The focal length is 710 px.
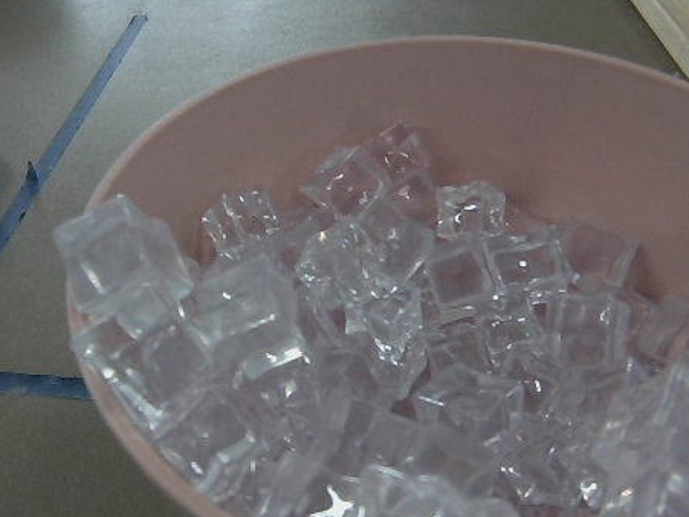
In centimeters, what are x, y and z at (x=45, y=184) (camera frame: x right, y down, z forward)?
(-15.1, -3.7, 35.7)

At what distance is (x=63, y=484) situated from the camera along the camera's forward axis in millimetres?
231

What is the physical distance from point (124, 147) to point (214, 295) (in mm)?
233

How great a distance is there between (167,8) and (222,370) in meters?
0.419

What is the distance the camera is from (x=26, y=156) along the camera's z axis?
0.375 meters

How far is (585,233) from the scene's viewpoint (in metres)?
0.251

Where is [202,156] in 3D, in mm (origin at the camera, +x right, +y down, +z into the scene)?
(-45, -32, 226)

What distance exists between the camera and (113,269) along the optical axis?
0.512 ft

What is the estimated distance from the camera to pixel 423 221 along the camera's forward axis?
250 mm

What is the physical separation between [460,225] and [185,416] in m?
0.129

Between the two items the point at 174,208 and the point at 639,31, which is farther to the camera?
the point at 639,31

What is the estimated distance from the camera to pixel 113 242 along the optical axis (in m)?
0.159

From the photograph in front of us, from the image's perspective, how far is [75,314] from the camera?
0.153 m

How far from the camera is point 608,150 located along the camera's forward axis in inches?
9.78

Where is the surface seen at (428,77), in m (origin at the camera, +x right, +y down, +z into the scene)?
(0.030, -0.064, 0.256)

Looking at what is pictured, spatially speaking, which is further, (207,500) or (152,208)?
(152,208)

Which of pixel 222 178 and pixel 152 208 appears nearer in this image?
pixel 152 208

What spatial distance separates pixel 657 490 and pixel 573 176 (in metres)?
0.136

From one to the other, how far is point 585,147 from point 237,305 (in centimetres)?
14.3

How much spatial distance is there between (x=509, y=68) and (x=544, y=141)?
0.094 feet

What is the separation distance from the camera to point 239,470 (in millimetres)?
146

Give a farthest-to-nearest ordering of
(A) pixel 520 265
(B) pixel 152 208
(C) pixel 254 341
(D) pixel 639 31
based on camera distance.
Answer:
(D) pixel 639 31
(A) pixel 520 265
(B) pixel 152 208
(C) pixel 254 341

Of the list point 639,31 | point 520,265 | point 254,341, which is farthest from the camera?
point 639,31
